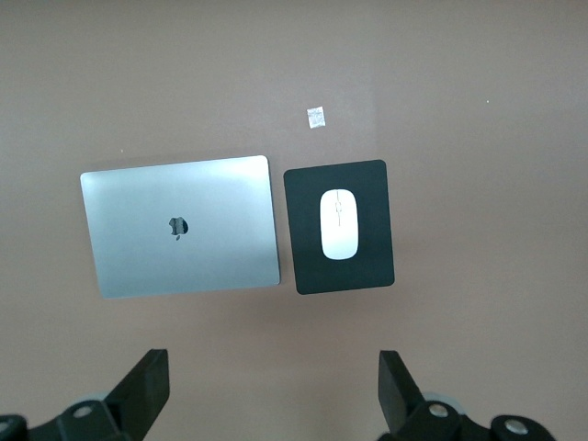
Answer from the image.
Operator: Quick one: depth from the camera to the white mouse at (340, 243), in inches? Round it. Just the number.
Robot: 23
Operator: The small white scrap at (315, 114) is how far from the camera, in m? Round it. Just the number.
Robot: 0.55
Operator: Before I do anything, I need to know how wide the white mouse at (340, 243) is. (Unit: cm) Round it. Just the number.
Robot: 6
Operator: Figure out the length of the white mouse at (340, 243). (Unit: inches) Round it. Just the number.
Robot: 4
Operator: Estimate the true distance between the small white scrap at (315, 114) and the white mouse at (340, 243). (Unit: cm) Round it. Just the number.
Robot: 21
